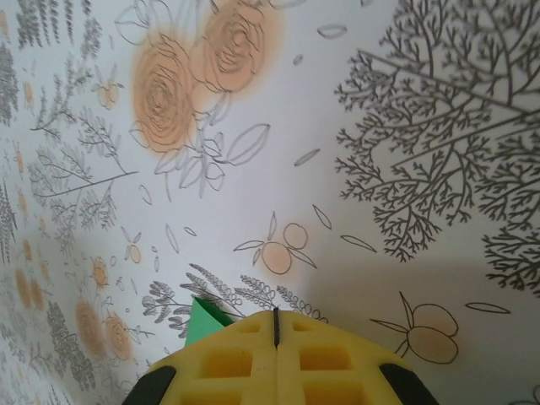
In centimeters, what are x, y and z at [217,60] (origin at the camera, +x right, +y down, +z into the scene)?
(-1.8, -4.6, 10.6)

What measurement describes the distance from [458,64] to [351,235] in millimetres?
45

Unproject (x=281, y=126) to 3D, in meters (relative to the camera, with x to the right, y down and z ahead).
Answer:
(0.003, -0.022, 0.095)

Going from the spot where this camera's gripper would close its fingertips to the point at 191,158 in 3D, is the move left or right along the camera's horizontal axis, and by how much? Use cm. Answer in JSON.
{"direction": "left", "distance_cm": 3.1}

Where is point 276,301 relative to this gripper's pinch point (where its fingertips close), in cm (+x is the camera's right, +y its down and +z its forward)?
(0.0, -0.3, 1.4)

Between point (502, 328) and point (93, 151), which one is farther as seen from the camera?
point (93, 151)

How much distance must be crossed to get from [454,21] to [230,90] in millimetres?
64

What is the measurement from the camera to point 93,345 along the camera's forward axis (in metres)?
0.217

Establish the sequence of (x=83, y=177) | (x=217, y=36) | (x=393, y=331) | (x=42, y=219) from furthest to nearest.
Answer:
(x=42, y=219) → (x=83, y=177) → (x=217, y=36) → (x=393, y=331)

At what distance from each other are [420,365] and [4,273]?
42.0 centimetres

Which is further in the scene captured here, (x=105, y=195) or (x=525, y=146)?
(x=105, y=195)

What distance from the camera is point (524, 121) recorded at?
6.0 cm

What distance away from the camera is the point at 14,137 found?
0.253m

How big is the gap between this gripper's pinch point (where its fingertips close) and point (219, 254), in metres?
0.038

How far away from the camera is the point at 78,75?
0.169 meters

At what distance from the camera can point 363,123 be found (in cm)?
8.0

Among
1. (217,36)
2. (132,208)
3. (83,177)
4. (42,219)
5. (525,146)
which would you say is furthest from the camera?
(42,219)

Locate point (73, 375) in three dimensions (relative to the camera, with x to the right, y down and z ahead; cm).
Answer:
(-15.4, 13.4, 25.3)

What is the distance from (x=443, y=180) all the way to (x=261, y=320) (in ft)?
0.177

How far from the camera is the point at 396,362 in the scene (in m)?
0.063

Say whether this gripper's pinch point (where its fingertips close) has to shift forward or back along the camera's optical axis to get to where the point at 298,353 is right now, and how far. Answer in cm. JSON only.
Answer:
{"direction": "back", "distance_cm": 2.6}

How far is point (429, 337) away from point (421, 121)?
0.051 metres

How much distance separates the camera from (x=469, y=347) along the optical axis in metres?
0.072

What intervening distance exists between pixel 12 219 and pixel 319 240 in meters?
0.320

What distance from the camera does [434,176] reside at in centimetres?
7.2

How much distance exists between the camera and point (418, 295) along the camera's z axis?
0.078 meters

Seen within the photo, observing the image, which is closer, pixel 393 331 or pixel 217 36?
pixel 393 331
